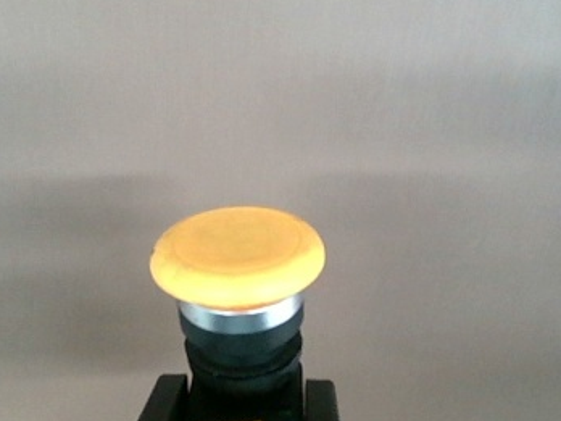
1. Point (x=534, y=33) — depth?
253 mm
2. Point (x=65, y=404) — depth?
265 mm
3. Point (x=163, y=49) — depth?
236 mm
4. Point (x=215, y=137) — depth?
246 mm
5. Point (x=189, y=2) — depth?
233 mm
6. Point (x=444, y=354) — depth?
282 mm
7. How far is point (x=545, y=415) from where the picture was taken?
297 mm
